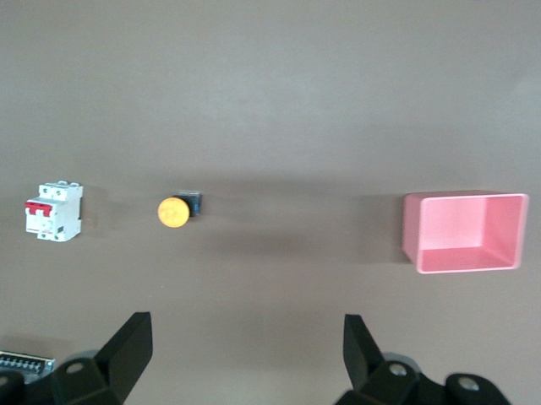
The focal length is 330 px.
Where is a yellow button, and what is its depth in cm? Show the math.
Pixel: (173, 210)
Edge pixels: (158, 212), (188, 212)
Span in the image = 188 − 158 = 30 px
Real span ≈ 3.9 cm
Distance = focal length × real span ÷ span in the image = 330 × 3.9 ÷ 30 = 42.9 cm
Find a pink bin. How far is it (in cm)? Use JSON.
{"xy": [457, 231], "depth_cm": 51.6}
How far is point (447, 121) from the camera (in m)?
0.48
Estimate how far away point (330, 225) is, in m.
0.51
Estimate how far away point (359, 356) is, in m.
0.12
